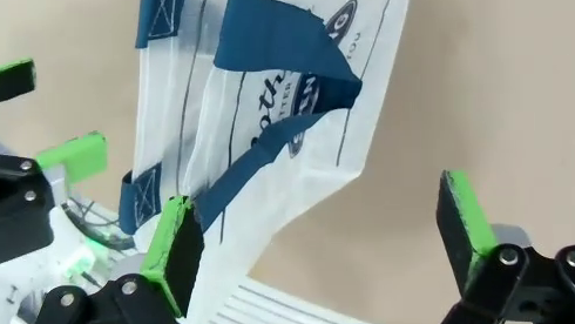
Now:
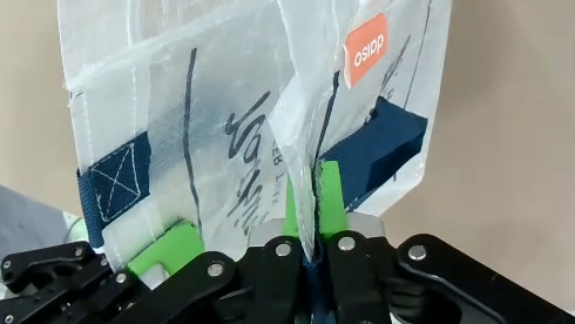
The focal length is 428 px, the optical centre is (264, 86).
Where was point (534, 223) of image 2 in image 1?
hidden
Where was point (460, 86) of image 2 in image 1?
[410, 96]
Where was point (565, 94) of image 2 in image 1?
[499, 118]
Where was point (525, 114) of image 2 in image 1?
[462, 130]
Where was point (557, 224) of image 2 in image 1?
hidden
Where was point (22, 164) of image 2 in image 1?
[11, 114]
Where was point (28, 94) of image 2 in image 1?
[42, 47]
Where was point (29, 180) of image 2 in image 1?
[13, 130]
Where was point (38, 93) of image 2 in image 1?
[52, 47]
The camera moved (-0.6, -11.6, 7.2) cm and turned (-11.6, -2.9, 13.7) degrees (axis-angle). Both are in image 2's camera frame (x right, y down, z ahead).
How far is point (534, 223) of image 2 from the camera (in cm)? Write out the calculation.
In image 1: hidden, so can't triangulate
Depth by eye ≈ 36.7 cm
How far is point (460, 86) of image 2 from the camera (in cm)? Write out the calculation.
In image 1: (410, 96)
Lens distortion: too large to triangulate
Depth by eye ≈ 34.8 cm
